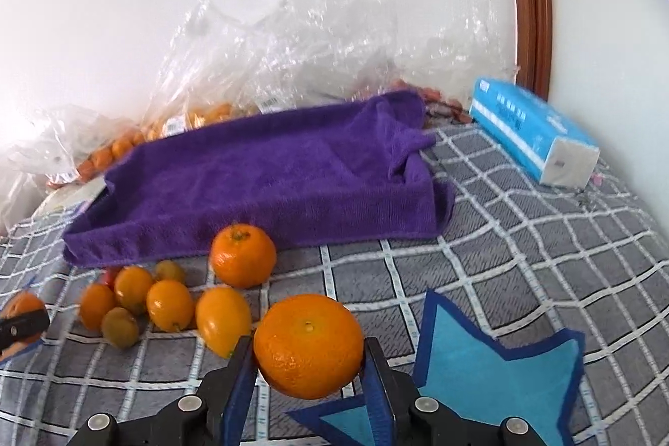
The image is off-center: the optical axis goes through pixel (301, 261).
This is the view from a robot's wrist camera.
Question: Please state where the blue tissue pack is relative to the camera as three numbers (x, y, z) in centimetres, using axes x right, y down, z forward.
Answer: (21.4, -11.5, 20.8)

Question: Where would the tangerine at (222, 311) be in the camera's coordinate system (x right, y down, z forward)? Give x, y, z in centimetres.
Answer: (-4.7, 2.4, 16.3)

